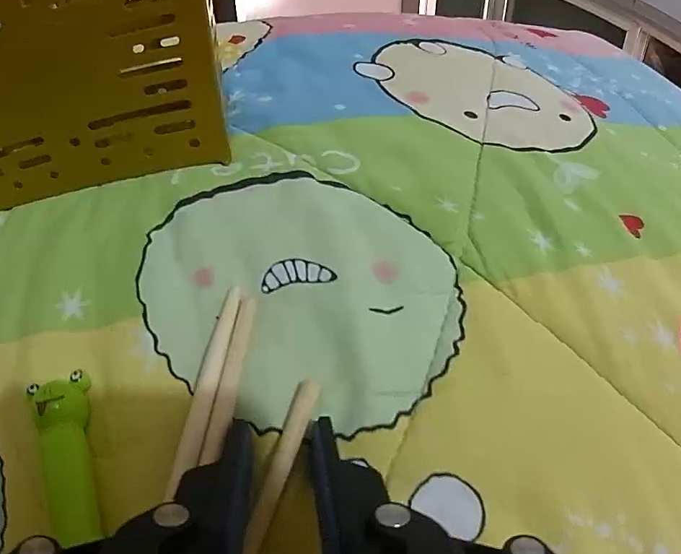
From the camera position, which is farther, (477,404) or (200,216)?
(200,216)

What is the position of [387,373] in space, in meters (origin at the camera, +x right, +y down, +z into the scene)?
(0.015, 0.029, 0.133)

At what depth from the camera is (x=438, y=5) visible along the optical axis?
1.208m

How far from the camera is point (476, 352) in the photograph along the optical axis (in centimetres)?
13.9

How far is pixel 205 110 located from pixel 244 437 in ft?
0.479

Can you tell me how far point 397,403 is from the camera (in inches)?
4.98

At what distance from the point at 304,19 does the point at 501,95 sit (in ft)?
0.594

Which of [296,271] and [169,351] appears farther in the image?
[296,271]

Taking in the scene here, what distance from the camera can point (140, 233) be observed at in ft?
0.544

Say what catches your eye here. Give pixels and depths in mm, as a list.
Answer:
- mustard slotted utensil holder (60, 72): 150 mm
- single chopstick (294, 427): 120 mm
- cartoon-print quilt (565, 290): 155 mm
- green frog-handled utensil (63, 456): 100 mm

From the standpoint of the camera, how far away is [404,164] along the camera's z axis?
0.659ft

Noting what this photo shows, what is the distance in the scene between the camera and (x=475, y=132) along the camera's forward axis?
22.2 centimetres

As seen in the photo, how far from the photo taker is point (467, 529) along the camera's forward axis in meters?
0.102

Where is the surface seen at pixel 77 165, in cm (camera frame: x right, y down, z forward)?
(-12.5, -5.7, 18.3)

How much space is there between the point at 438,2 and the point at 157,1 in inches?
53.69

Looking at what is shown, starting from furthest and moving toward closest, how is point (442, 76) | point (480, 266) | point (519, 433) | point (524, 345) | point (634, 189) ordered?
point (442, 76) > point (634, 189) > point (480, 266) > point (524, 345) > point (519, 433)

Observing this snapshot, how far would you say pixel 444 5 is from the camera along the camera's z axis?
3.992 ft

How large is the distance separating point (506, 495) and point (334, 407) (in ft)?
0.187
